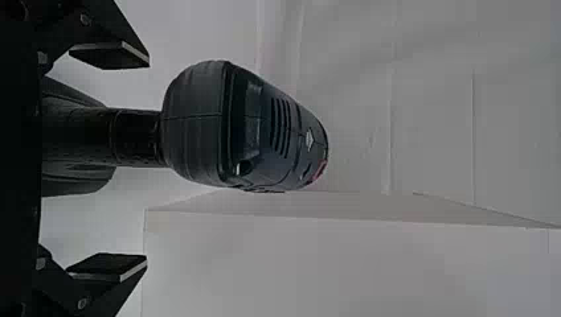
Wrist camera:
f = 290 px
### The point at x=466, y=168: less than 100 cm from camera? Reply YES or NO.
YES.

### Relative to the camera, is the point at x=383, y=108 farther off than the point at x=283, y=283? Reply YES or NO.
YES.

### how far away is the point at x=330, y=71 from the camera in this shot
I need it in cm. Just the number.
85.4

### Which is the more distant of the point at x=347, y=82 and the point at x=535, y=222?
point at x=347, y=82

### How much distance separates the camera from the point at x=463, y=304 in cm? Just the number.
25.8

